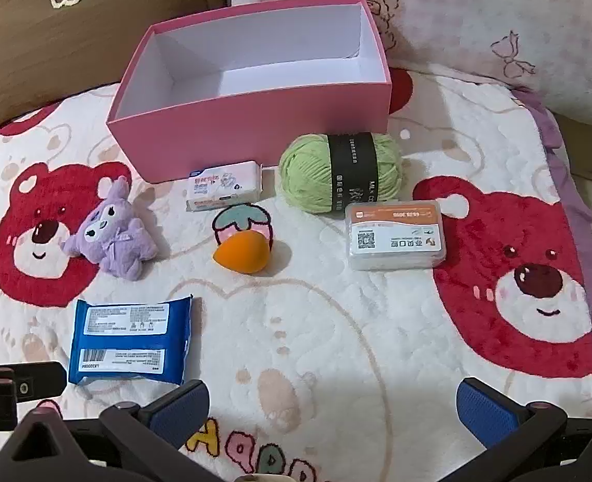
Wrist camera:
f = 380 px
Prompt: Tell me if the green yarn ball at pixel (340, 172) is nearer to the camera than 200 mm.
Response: No

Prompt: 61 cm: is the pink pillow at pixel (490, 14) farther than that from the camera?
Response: No

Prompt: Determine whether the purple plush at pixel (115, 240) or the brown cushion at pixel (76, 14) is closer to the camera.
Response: The purple plush

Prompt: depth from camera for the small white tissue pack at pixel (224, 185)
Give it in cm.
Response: 39.5 cm

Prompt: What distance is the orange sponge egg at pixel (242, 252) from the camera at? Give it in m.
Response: 0.339 m

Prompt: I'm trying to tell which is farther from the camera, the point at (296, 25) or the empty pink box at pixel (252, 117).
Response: The point at (296, 25)

